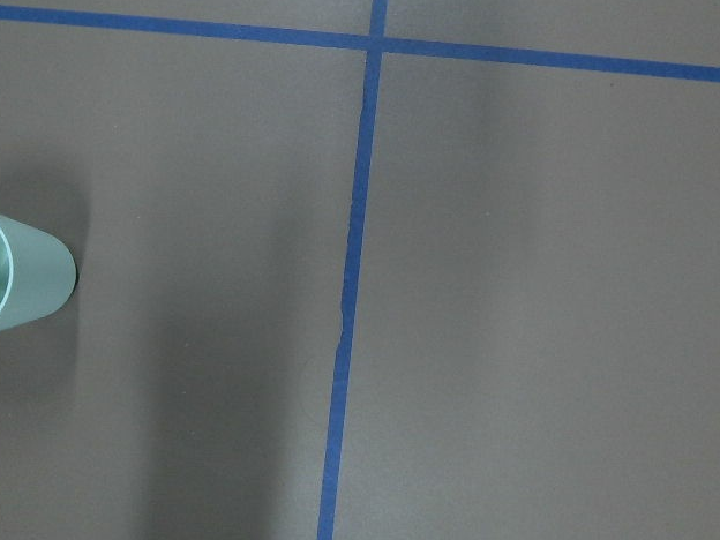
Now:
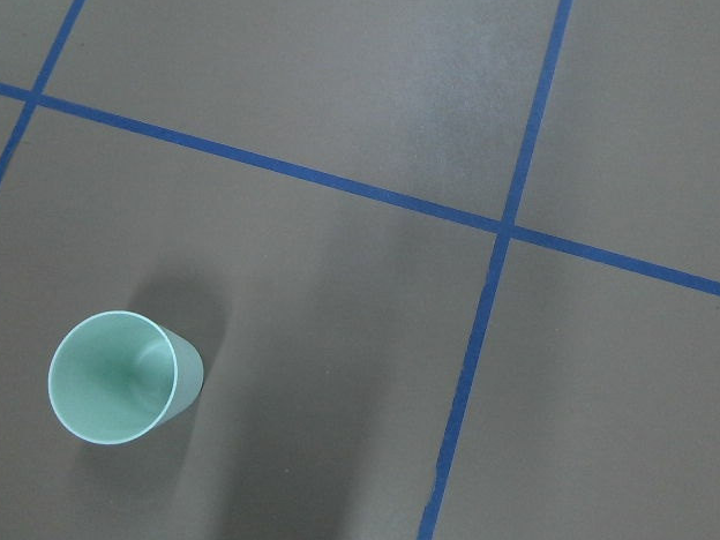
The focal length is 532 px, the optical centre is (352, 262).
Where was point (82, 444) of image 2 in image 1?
out of view
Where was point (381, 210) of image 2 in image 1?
[234, 49]
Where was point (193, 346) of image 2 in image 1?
[56, 238]
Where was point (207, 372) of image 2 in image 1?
[79, 263]
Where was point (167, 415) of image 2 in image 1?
[25, 306]
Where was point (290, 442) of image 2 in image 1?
[184, 316]
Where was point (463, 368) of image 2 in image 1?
[353, 202]
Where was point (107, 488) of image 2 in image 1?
[2, 403]
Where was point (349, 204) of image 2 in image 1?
[197, 49]
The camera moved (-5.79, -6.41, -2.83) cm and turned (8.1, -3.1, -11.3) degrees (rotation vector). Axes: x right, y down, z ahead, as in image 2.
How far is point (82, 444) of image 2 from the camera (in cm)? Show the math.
In image 1: out of view, so can't triangulate
Depth by eye: about 38.8 cm
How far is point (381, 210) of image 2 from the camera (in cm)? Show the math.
In image 1: (234, 49)
Lens distortion: small
Without the rotation = (234, 49) rotated by (-8.1, 3.1, 11.3) degrees = (303, 118)
Parallax in y = 118 - 210 = -92 px
Pixels from centre = 118 - 262 = -144 px
Depth = (focal length * move down - pixels from centre * move ahead) / parallax = (532 * (-6.41) - (-144) * (-2.83)) / (-92) = (-3410.12 - 407.52) / (-92) = -3817.64 / (-92) = 41.5 cm
